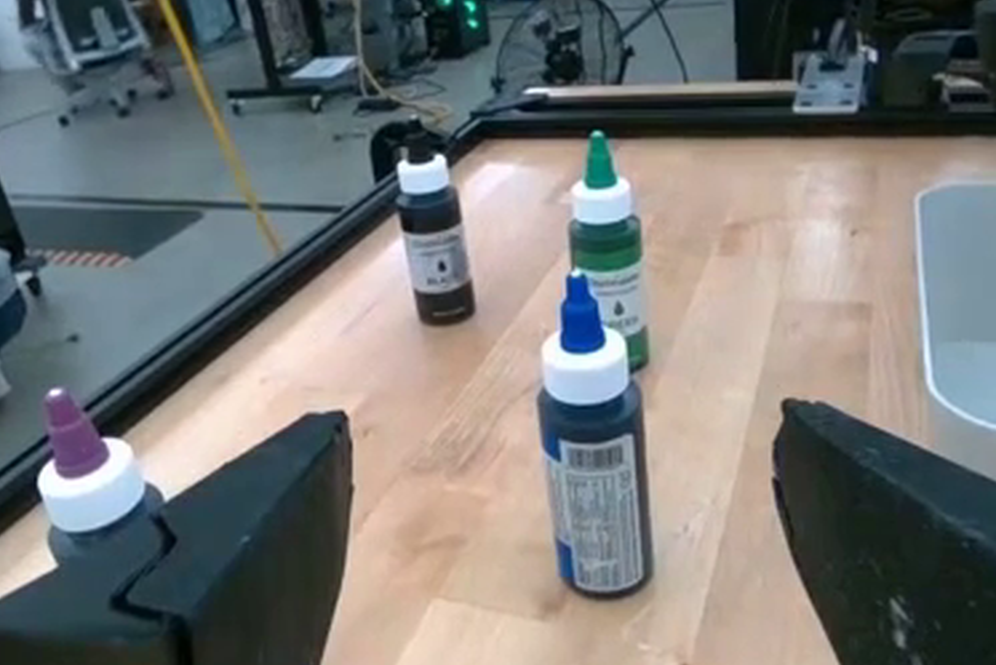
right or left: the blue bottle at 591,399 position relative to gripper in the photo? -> right
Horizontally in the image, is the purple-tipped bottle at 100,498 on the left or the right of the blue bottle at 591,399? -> left
